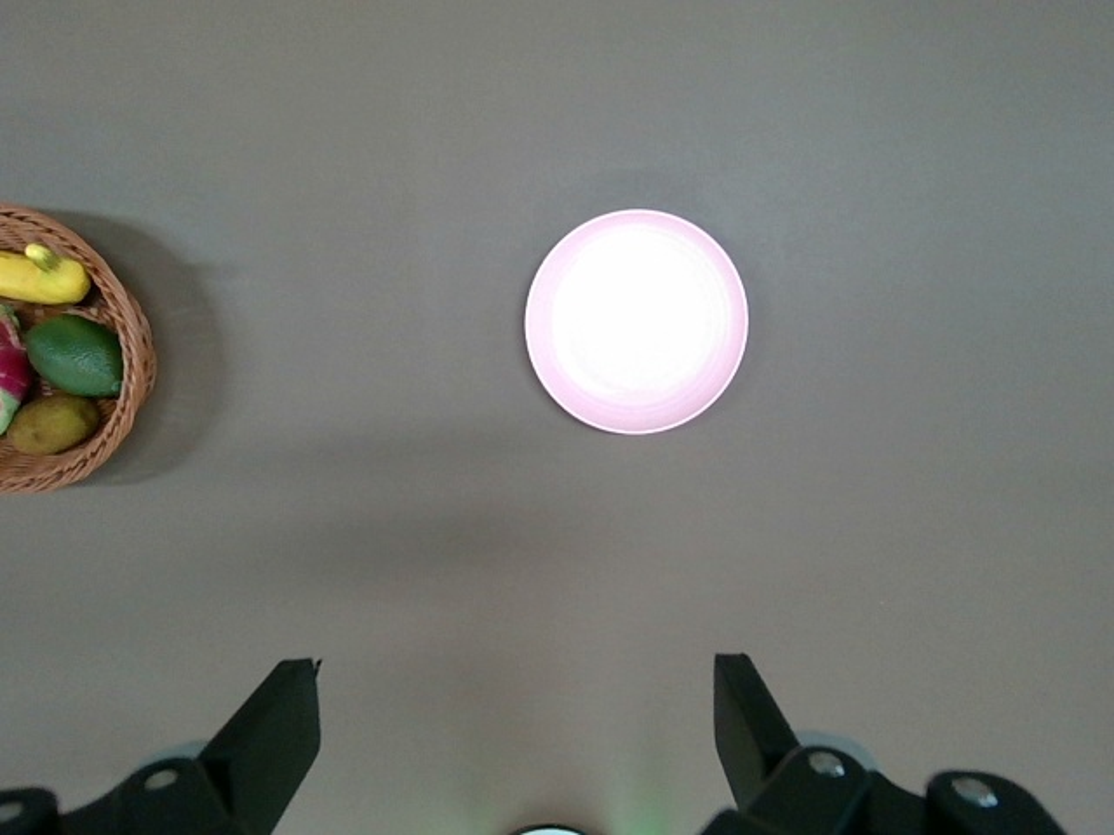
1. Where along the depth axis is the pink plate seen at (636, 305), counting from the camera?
Somewhere near 611 millimeters.
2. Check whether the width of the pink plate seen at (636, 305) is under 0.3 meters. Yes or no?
Yes
